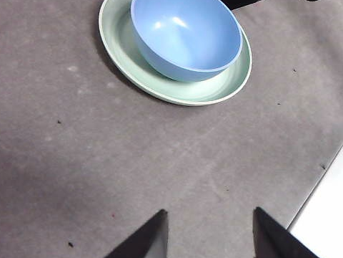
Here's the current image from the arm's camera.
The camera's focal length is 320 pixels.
Given the plate at pixel column 171, row 89 and the bowl at pixel column 185, row 28, the closer one to the gripper is the plate.
